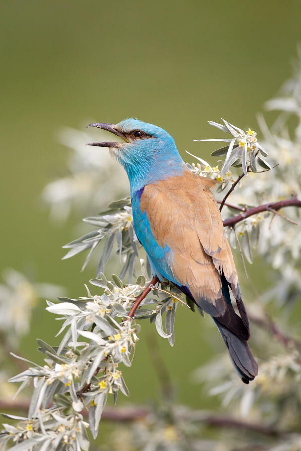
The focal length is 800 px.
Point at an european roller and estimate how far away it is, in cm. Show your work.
Position in the image: (182, 230)
Endpoints: (126, 120), (254, 377)
Size in the image = sqrt((254 - 126)**2 + (377 - 120)**2) = 287 px
Real size ~ 27.0 cm
Depth = focal length * real size / size in the image = 800 * 27.0 / 287 = 75.3 cm
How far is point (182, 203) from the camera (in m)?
0.768
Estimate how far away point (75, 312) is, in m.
0.667
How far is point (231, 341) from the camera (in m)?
0.704
